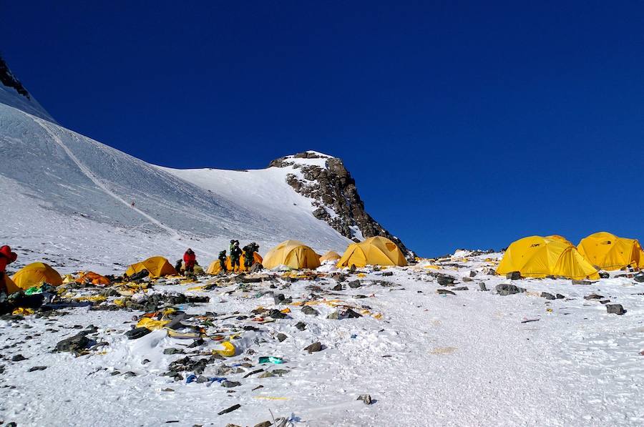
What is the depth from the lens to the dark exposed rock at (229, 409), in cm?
533.6
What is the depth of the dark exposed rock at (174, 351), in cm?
755.1
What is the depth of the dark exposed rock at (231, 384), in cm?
620.9
